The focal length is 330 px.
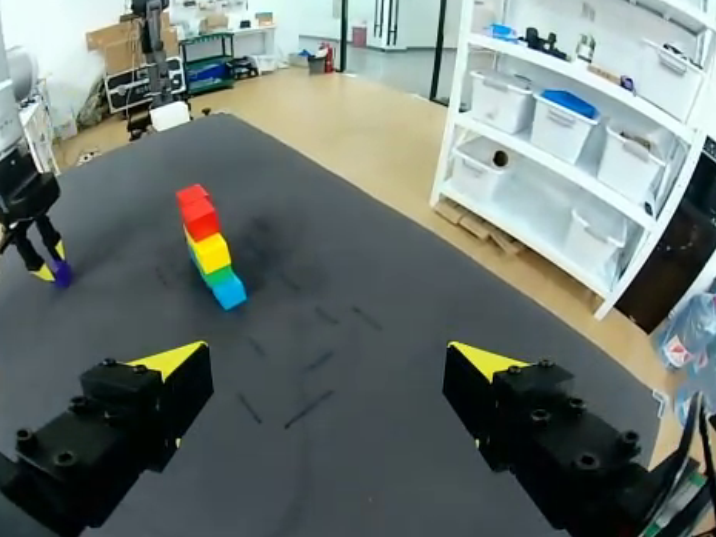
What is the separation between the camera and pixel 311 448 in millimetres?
260

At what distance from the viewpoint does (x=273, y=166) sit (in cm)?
58.8

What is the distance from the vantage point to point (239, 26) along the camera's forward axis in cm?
337.7

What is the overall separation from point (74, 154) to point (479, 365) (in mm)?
3887

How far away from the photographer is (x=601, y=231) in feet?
3.759

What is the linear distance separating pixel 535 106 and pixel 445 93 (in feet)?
7.258

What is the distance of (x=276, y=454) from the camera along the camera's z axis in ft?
0.826

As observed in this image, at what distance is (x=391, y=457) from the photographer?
259 millimetres

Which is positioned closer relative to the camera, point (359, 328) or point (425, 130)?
point (359, 328)

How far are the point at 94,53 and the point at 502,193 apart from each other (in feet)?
15.781

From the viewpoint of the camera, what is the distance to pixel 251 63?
11.678 feet

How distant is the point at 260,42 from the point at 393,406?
5019 mm

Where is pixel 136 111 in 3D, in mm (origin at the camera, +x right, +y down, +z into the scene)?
(-2506, -1721, 2733)

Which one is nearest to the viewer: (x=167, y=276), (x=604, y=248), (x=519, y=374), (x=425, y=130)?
(x=519, y=374)

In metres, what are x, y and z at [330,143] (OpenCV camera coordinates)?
(-0.201, -0.923, 2.287)

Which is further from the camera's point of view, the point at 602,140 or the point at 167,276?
the point at 602,140

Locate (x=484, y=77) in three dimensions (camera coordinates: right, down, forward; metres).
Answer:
(0.573, -0.820, 1.176)

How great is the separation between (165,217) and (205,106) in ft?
10.434

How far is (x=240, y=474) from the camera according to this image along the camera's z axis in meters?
0.233

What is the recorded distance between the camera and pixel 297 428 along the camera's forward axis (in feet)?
0.893

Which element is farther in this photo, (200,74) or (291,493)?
(200,74)

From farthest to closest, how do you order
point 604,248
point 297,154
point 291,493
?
point 604,248 > point 297,154 > point 291,493

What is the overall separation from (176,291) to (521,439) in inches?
15.80
